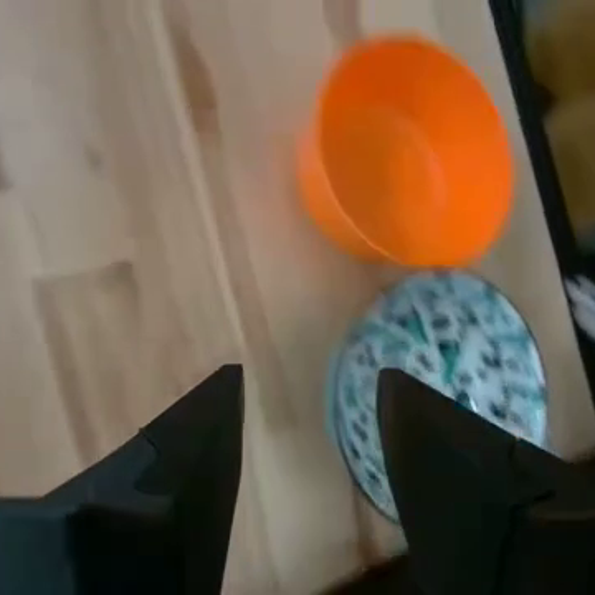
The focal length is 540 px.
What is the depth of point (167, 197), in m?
0.263
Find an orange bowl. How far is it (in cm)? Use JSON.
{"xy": [404, 149], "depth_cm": 32.2}
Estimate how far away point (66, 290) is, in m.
0.239
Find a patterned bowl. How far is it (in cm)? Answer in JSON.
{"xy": [443, 331], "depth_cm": 30.2}
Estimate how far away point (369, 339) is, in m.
0.289
